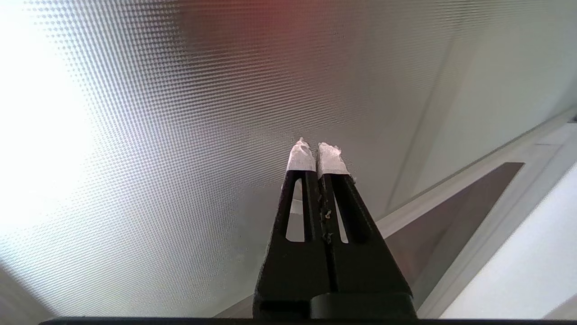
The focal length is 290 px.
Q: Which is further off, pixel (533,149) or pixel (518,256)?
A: Probably pixel (518,256).
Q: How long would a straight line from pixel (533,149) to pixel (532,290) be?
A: It's about 26 centimeters.
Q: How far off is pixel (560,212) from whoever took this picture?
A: Its depth is about 45 centimeters.
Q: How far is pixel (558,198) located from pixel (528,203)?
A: About 4 centimeters, straight-line.
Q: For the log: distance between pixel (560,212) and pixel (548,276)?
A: Around 11 centimeters.
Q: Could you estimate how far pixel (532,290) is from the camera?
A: About 50 centimeters from the camera.
